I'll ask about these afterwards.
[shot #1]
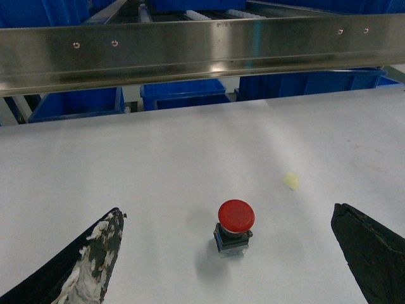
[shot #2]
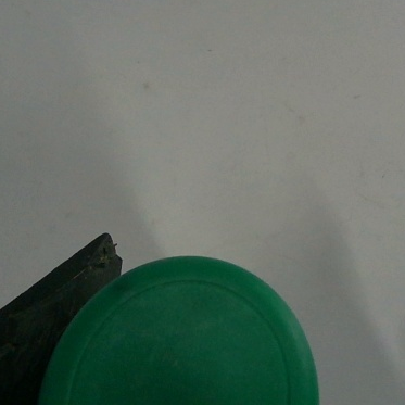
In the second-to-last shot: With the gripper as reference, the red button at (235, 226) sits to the right.
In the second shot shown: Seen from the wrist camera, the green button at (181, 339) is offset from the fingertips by 2.0 cm left.
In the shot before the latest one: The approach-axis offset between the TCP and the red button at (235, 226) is 10.8 cm.
